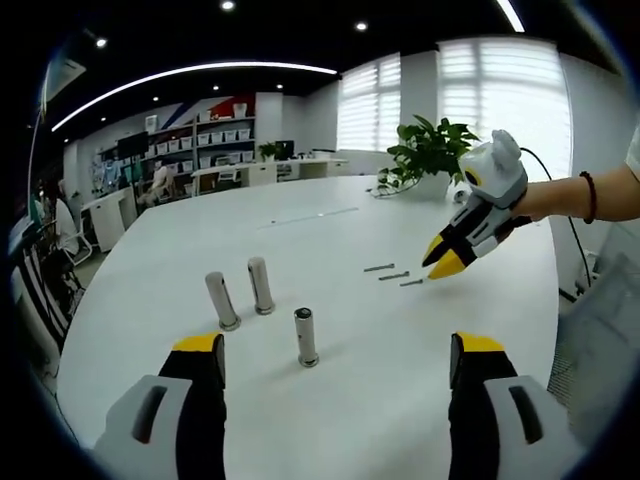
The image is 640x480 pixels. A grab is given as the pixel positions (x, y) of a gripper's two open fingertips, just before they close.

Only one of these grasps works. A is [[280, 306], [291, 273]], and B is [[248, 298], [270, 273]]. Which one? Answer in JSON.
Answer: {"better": "B", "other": "misses"}

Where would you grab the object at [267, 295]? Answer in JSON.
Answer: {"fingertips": [[242, 288], [278, 282]]}

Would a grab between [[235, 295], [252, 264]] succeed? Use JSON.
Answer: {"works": false, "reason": "finger_hits_object"}

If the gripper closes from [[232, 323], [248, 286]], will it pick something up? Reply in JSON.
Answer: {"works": false, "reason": "slips"}

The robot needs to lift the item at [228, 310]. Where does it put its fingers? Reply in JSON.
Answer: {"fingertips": [[204, 306], [239, 294]]}

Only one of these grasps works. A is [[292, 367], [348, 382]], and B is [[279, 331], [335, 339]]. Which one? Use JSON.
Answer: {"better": "B", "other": "misses"}

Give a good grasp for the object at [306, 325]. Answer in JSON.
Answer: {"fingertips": [[281, 338], [331, 336]]}

